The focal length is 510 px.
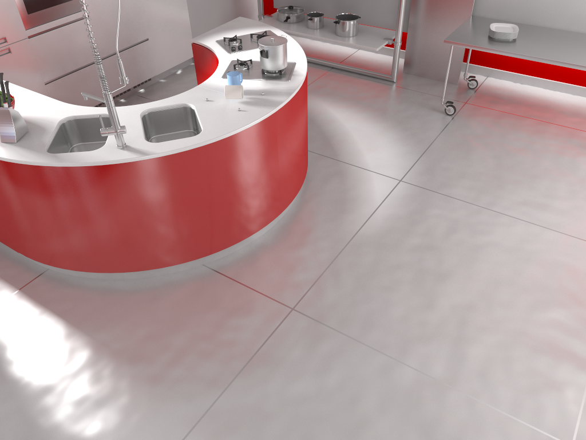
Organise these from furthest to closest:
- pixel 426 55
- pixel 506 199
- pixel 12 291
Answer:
pixel 426 55
pixel 506 199
pixel 12 291

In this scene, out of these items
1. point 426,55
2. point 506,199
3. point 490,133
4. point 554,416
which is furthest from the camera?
point 426,55

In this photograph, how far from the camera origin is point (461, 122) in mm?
4551

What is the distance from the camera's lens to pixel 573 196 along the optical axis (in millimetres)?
3677

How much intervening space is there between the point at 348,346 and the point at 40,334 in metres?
1.71

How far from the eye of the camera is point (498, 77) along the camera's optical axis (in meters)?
5.21

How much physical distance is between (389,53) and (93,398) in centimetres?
473

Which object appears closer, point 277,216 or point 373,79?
point 277,216

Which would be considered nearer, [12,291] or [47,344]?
[47,344]

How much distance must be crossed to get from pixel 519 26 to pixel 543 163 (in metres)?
1.34

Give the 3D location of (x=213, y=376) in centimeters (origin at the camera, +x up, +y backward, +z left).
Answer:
(-80, -260, 41)

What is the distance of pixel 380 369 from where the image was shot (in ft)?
8.56

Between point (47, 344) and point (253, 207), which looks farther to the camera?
point (253, 207)

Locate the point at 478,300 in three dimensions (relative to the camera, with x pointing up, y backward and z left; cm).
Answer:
(-47, -295, -108)

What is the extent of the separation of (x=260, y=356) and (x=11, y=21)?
3.21m

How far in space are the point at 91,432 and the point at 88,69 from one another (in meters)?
3.34

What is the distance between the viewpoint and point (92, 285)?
3.11 meters

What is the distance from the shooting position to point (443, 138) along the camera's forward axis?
4.35 meters

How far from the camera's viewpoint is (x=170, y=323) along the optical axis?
9.42ft

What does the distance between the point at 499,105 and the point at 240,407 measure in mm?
3770

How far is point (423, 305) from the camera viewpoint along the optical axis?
2.93 metres

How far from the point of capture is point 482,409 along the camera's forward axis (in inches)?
95.4

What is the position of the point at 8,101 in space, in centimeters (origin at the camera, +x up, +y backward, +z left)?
(62, -267, 150)
